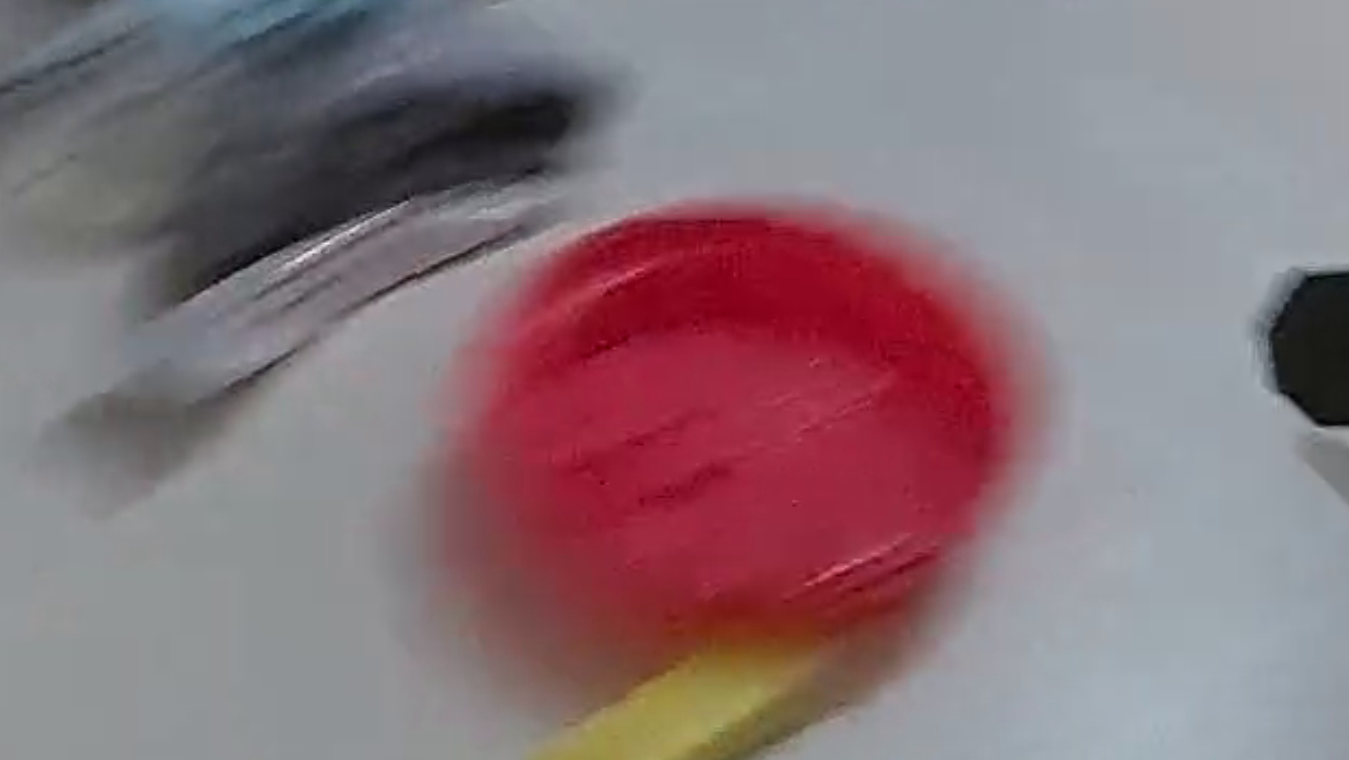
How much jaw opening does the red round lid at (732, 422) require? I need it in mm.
81
